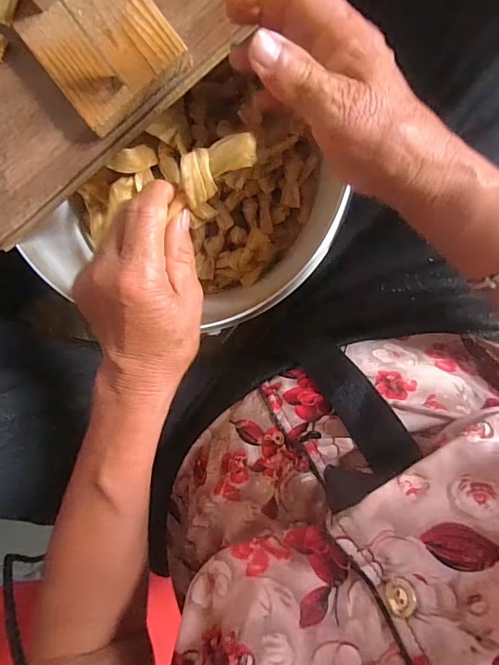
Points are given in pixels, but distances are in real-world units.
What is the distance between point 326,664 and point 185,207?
0.24 m

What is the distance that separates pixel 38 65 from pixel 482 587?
0.41 meters

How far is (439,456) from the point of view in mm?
216

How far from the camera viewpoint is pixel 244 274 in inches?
19.62

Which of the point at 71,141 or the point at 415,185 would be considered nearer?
the point at 415,185

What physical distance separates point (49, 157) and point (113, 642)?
0.34m

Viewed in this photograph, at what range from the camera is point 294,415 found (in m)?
0.30

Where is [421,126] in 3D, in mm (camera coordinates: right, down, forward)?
(86, -104, 220)

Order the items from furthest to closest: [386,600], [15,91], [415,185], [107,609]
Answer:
1. [15,91]
2. [107,609]
3. [415,185]
4. [386,600]

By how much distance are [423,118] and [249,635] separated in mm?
266

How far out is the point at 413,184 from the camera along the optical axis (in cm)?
23.5

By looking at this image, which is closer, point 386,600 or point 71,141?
point 386,600

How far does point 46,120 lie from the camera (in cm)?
32.4

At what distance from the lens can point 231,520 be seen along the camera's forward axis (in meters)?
0.30

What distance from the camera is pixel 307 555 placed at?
0.23 meters

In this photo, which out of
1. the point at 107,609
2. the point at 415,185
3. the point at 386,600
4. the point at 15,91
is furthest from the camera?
the point at 15,91

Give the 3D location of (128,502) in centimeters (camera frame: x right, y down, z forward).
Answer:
(-7.9, 10.9, 28.9)

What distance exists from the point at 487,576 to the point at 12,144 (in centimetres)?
39.8

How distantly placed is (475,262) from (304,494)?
170mm

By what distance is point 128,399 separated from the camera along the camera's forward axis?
0.892ft

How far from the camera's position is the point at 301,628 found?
0.21 meters

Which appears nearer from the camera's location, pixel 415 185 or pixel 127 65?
pixel 415 185

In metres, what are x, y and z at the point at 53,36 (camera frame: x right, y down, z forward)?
(-0.139, -0.209, 0.293)
